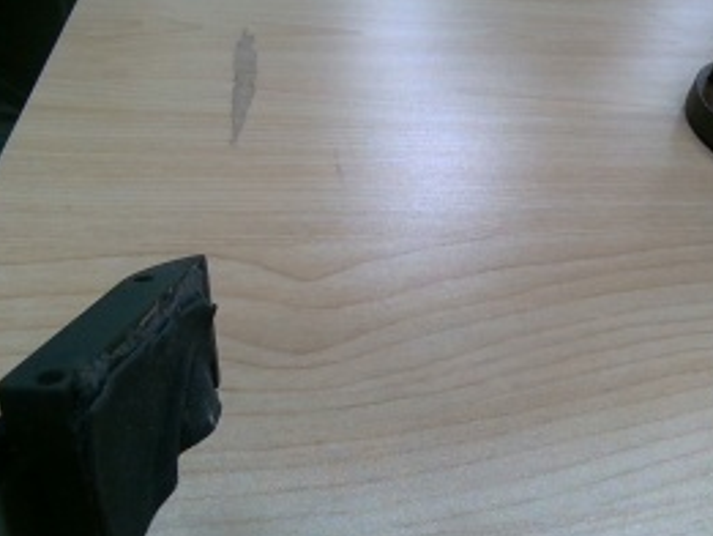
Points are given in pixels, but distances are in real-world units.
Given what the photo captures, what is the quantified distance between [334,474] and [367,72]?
18.1 centimetres

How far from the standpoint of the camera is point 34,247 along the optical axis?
6.64 inches

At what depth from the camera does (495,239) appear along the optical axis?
0.598ft

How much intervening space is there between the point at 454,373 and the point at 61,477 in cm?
9.8

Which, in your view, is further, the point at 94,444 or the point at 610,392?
the point at 610,392

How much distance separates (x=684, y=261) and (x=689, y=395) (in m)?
0.054

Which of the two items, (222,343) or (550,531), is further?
(222,343)

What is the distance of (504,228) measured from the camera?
187 millimetres

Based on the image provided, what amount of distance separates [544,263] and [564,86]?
0.402 feet

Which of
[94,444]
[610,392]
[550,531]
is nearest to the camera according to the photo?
[94,444]

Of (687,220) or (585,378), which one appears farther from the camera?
(687,220)

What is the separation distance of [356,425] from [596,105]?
0.190 m

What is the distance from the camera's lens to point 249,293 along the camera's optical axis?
0.526 ft

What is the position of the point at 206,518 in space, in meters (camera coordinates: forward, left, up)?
(0.118, 0.029, -0.049)

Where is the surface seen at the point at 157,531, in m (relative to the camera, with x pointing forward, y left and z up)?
(0.116, 0.038, -0.051)

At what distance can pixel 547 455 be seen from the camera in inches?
5.14

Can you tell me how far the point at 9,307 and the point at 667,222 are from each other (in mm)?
198

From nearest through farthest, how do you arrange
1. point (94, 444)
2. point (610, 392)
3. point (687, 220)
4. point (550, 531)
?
point (94, 444) → point (550, 531) → point (610, 392) → point (687, 220)

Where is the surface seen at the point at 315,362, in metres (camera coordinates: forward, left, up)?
(0.146, 0.010, -0.023)

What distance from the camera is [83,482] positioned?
0.214 ft

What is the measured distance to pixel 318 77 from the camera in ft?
0.813

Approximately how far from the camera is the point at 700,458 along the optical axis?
13.1 centimetres

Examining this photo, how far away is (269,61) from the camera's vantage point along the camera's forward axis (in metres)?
0.254
